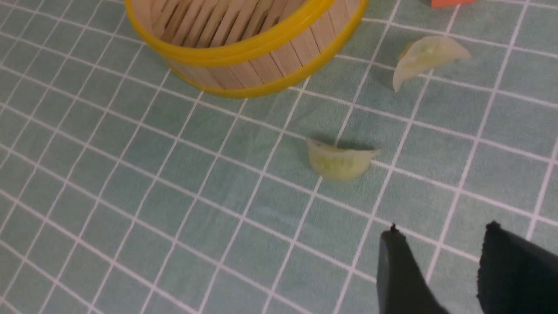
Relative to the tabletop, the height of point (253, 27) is 3.5 cm.
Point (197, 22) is 3.6 cm above the tabletop.
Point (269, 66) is 3.7 cm above the tabletop.
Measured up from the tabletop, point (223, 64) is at 5.6 cm.
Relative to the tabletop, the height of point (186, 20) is 3.8 cm.
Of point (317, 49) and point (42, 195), point (42, 195) is lower.
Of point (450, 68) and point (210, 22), point (210, 22) is higher.
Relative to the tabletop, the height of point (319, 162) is 1.7 cm.
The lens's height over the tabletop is 29.7 cm.
